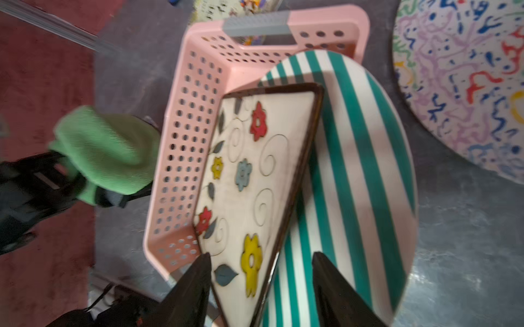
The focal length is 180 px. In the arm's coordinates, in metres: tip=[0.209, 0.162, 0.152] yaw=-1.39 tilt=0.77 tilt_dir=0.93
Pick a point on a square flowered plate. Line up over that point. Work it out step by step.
Square flowered plate: at (268, 119)
Where the gripper would land: (303, 238)
Gap right in the image ≈ -0.041 m
Gap up in the image ≈ 0.093 m
Image right, in the arm's axes = (cos(yaw), sin(yaw)) = (cos(-1.39), sin(-1.39)) = (0.180, -0.984)
Image up, in the arm's axes = (-sin(yaw), cos(yaw)) = (0.984, 0.180)
Move = gap right × image right + gap up × image up = -0.041 × (0.180, -0.984) + 0.093 × (0.984, 0.180) = (0.084, 0.057) m
Target = tip + move = (0.209, 0.162) + (0.084, 0.057) = (0.293, 0.219) m
Distance to move = √(0.084² + 0.057²) = 0.102 m
Lined up before moving (within 0.02 m)? 0.102 ≥ 0.02, so no
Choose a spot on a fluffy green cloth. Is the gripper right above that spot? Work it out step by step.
Fluffy green cloth: at (108, 144)
Where the gripper would land: (303, 238)
Gap right in the image ≈ -0.263 m
Gap up in the image ≈ 0.081 m
Image right, in the arm's axes = (cos(yaw), sin(yaw)) = (cos(-1.39), sin(-1.39)) = (0.180, -0.984)
Image up, in the arm's axes = (-sin(yaw), cos(yaw)) = (0.984, 0.180)
Move = gap right × image right + gap up × image up = -0.263 × (0.180, -0.984) + 0.081 × (0.984, 0.180) = (0.032, 0.273) m
Target = tip + move = (0.209, 0.162) + (0.032, 0.273) = (0.241, 0.435) m
Distance to move = √(0.032² + 0.273²) = 0.275 m
Lined up (within 0.02 m)? 0.275 ≥ 0.02, so no
